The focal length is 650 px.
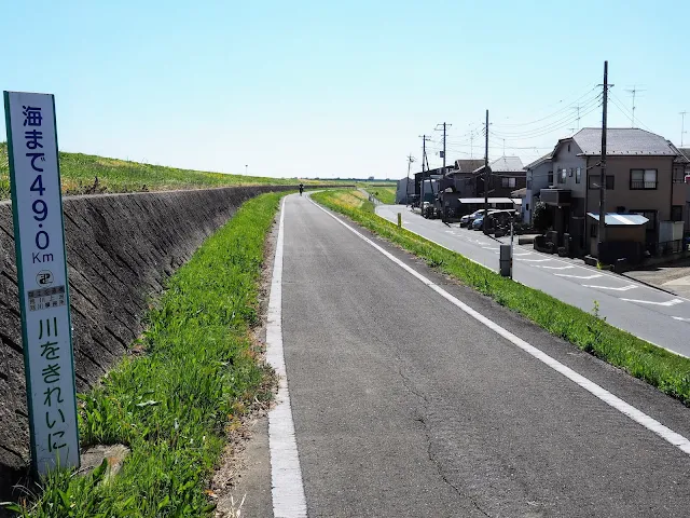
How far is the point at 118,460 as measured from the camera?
13.8 feet

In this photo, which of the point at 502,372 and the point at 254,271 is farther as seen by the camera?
the point at 254,271

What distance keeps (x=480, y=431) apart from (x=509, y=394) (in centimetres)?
97

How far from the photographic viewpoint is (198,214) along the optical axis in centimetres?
1952

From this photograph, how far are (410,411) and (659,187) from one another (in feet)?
129

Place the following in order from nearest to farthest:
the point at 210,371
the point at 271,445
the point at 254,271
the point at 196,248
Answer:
1. the point at 271,445
2. the point at 210,371
3. the point at 254,271
4. the point at 196,248

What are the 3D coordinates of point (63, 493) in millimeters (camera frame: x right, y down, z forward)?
(-1538, 1279, 3525)

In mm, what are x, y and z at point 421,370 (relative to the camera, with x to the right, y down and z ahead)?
(787, 1155, 6688)

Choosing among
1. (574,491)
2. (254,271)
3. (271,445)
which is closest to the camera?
(574,491)

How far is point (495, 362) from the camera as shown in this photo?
700 centimetres

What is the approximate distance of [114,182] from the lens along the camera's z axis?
59.5ft

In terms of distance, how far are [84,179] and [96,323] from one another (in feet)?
40.2

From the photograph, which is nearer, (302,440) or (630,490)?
(630,490)

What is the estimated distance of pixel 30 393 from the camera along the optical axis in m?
3.77

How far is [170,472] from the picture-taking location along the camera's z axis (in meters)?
3.99

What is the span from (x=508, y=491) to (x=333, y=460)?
1225 mm

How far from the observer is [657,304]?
24.4 m

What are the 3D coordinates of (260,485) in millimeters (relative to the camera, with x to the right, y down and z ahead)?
(-559, 1492, 4270)

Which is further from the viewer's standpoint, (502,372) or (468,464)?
(502,372)

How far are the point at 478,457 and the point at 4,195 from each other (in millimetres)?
5851

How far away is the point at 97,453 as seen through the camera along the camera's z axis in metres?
4.30

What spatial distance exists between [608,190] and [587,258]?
672 cm

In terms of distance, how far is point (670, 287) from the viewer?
28.2m
